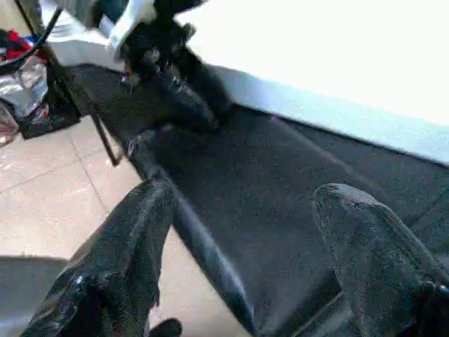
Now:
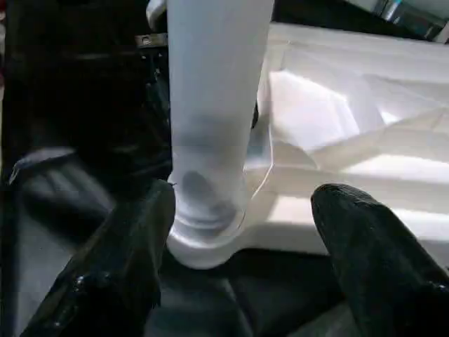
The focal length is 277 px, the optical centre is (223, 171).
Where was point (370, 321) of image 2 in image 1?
on the gripper
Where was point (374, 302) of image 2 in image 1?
on the gripper
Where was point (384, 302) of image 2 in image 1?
on the gripper
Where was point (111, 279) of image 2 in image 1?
on the gripper
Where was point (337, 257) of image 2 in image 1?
on the gripper
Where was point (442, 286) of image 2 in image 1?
on the gripper
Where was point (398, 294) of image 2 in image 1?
on the gripper
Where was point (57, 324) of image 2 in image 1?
on the gripper
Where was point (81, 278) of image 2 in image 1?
on the gripper
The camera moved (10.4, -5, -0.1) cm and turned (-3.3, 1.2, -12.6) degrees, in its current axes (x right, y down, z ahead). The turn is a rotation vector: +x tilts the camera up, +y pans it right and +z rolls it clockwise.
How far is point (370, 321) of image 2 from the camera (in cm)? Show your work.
In image 1: it moves with the camera, so can't triangulate
Estimated depth: about 7.2 cm
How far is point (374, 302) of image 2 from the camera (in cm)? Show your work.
In image 1: it moves with the camera, so can't triangulate
Estimated depth: about 7.1 cm
